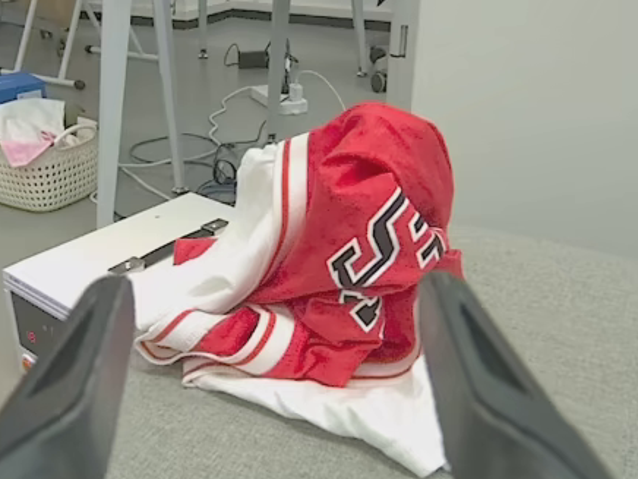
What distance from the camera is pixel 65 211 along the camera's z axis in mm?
1448

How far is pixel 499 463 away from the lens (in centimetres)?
7.9

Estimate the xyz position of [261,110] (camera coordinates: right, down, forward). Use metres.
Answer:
(-0.175, -0.383, 2.120)

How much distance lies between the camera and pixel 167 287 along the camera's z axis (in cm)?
39.0

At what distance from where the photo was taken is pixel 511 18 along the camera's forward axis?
718 mm

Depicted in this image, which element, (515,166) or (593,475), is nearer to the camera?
(593,475)

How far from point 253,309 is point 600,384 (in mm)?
177

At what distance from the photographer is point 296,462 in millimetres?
319

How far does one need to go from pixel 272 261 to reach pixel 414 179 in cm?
8.2

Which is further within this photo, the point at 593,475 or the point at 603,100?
the point at 603,100

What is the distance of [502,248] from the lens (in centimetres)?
52.1

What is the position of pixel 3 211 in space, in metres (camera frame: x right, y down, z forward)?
(-0.669, -0.060, 1.454)

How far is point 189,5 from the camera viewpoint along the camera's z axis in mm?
2986

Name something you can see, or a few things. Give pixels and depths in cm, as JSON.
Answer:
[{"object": "garment", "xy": [321, 279], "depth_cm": 34.1}, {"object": "basket", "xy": [34, 188], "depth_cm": 137.0}]

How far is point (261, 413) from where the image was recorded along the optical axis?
1.142 feet

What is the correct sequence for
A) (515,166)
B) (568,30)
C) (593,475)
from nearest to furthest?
(593,475) → (568,30) → (515,166)

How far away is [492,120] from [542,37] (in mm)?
97

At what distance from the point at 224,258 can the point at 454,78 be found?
1.557 feet
